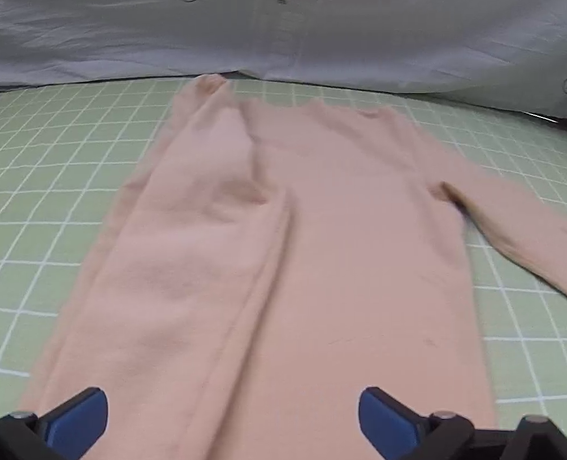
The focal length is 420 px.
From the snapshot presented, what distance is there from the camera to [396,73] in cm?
55.7

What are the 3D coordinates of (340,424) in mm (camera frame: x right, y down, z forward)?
(31, 100, 201)

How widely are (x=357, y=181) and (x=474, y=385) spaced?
20.8 centimetres

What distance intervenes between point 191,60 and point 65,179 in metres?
0.294

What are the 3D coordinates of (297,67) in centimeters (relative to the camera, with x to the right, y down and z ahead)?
(2.3, -23.3, 57.1)

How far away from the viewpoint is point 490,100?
0.574m

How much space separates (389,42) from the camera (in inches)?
20.89

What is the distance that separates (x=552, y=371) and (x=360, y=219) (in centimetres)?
18.6

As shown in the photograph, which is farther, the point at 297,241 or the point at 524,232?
the point at 524,232

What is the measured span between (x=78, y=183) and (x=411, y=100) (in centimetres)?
45.4

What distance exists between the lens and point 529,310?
0.909 feet

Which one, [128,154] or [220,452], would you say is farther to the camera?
[128,154]

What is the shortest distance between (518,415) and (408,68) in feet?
1.579

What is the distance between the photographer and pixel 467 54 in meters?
0.521

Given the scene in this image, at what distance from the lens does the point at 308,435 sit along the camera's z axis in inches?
7.65

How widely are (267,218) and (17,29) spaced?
1.810 feet

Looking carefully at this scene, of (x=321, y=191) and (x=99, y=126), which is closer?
(x=321, y=191)

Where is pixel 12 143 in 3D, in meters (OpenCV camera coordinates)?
(-0.322, -0.117, 0.427)

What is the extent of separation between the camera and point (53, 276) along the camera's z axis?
10.45 inches

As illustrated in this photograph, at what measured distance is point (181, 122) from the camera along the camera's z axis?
0.403 meters

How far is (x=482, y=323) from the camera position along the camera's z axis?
0.865 ft

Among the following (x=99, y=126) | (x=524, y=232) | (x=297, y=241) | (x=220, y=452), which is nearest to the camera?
(x=220, y=452)

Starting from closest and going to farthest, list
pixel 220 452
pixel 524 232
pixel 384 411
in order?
1. pixel 384 411
2. pixel 220 452
3. pixel 524 232
